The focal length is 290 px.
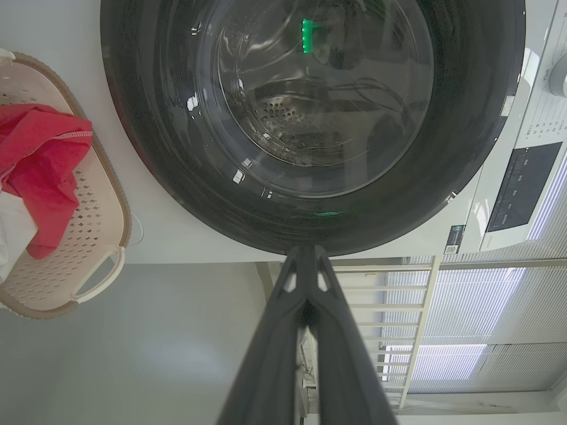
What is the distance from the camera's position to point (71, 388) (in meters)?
0.55

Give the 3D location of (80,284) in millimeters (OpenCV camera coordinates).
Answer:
(-305, 109, 441)

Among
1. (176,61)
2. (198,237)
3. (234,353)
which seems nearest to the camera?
(176,61)

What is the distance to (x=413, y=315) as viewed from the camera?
6.261 ft

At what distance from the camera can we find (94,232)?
0.51 m

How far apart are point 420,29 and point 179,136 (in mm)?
333

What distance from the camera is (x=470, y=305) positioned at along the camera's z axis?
1900mm

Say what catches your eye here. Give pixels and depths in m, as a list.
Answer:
- door [478,118]: 0.330 m

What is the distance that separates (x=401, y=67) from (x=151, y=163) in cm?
36.4

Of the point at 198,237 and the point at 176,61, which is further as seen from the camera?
the point at 198,237

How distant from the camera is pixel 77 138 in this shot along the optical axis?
38.4 cm

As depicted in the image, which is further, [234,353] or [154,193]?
[234,353]

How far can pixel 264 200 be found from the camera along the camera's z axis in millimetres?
485

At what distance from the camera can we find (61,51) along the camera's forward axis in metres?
0.42

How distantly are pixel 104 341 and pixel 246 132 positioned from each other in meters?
0.55

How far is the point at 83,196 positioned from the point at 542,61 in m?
0.70

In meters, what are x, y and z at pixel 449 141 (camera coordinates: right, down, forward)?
(0.220, -0.094, 0.364)

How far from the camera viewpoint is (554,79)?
335 mm
